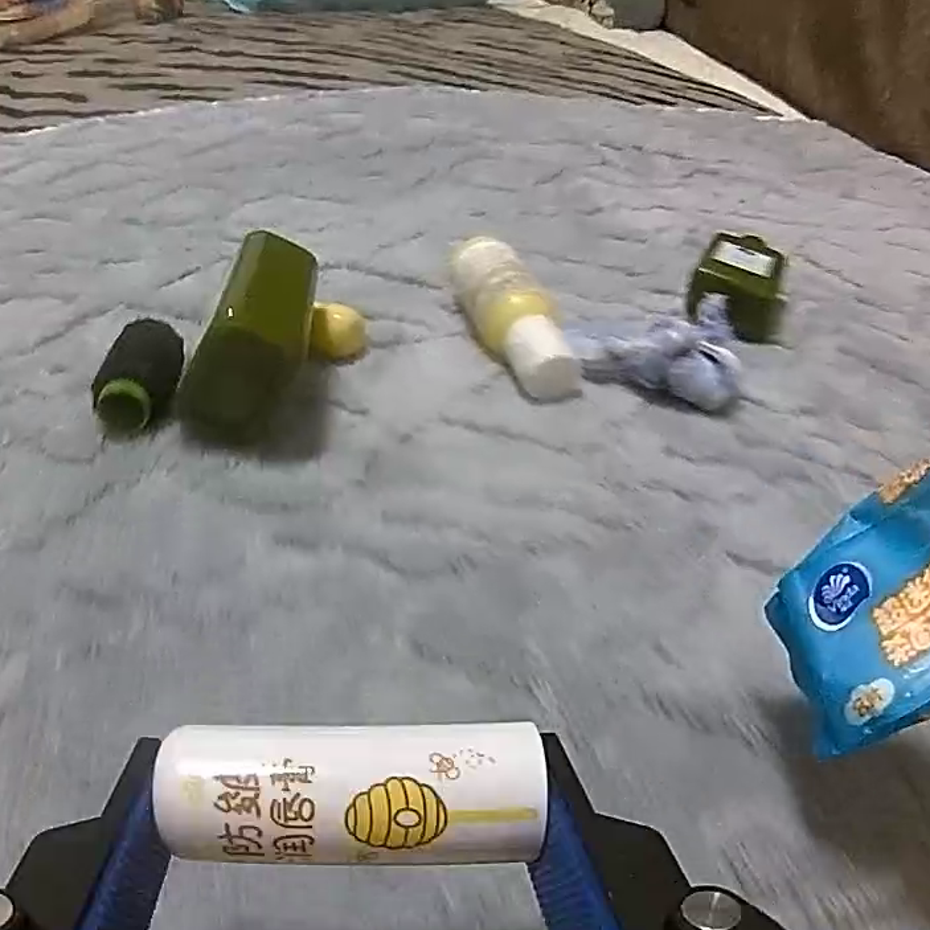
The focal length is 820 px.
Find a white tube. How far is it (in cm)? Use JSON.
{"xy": [345, 794], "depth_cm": 10.2}
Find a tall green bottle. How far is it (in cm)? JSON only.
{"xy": [250, 335], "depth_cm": 24.2}
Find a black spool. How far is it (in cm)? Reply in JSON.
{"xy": [131, 375], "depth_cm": 26.4}
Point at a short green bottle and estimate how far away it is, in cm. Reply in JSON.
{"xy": [740, 282], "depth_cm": 31.6}
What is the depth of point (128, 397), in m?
0.263
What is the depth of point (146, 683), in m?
0.195
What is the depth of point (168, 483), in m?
0.253
